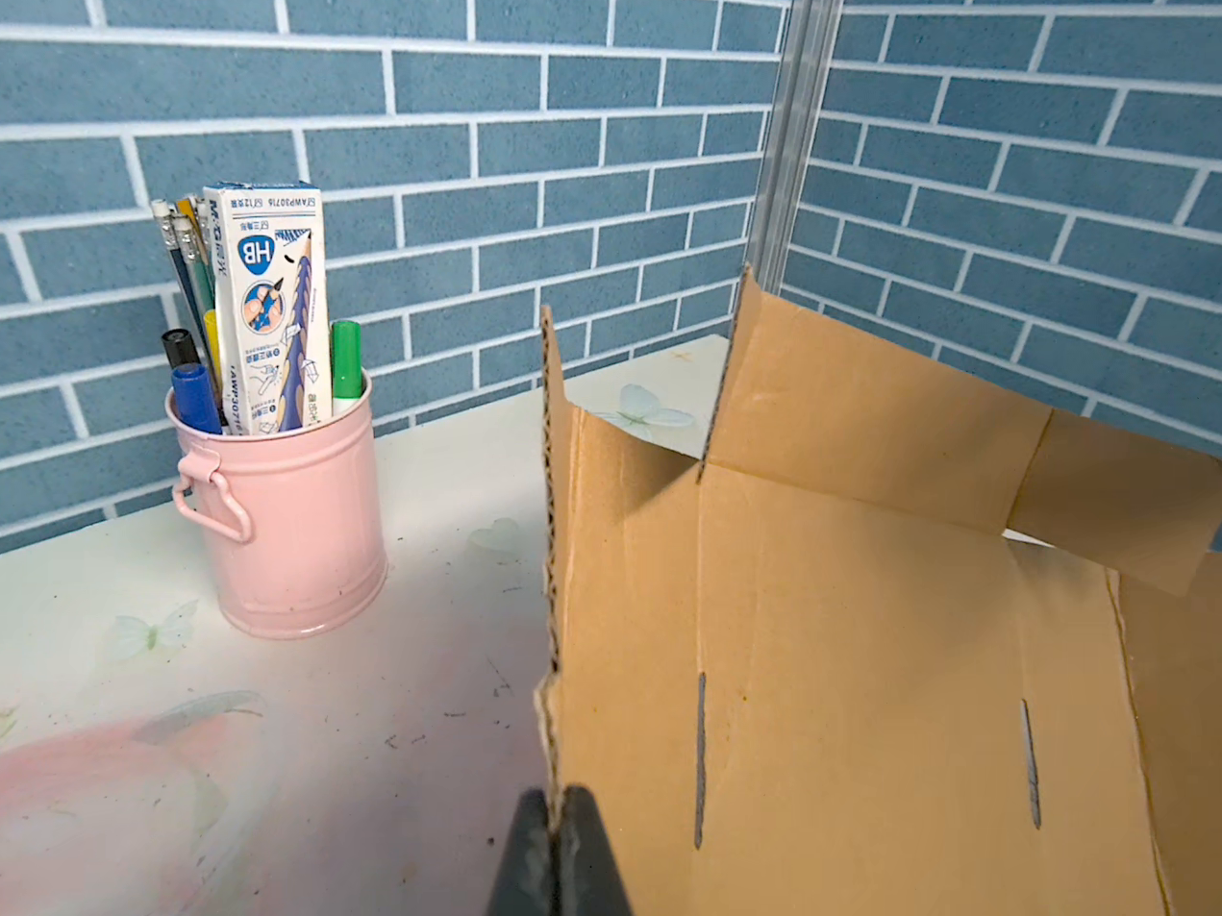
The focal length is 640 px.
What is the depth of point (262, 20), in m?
0.37
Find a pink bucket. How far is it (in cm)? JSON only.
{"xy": [290, 519], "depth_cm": 31.7}
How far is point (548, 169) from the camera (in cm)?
53.3
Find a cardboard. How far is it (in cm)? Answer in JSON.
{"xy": [918, 739], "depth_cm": 20.6}
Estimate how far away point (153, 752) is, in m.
0.29
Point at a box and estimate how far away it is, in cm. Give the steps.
Location: (264, 218)
Edges: (215, 312), (326, 303)
Apparent size = √((326 - 215)² + (312 - 303)²) = 111 px
Actual size ≈ 5.1 cm
Distance = focal length × actual size / apparent size = 640 × 5.1 / 111 = 29.4 cm
